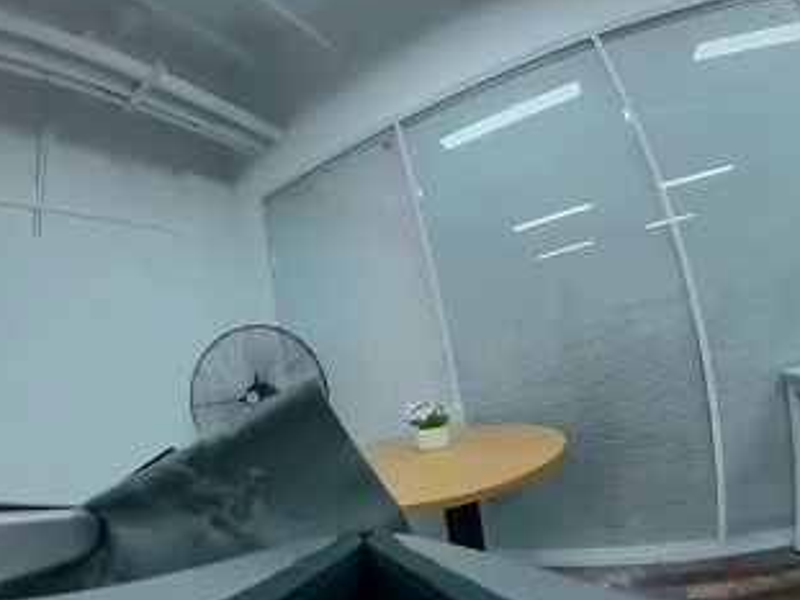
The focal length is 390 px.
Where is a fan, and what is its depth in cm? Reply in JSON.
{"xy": [250, 364], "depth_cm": 210.7}
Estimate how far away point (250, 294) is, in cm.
257.5
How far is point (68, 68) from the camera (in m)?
1.392
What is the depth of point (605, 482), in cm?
147.2
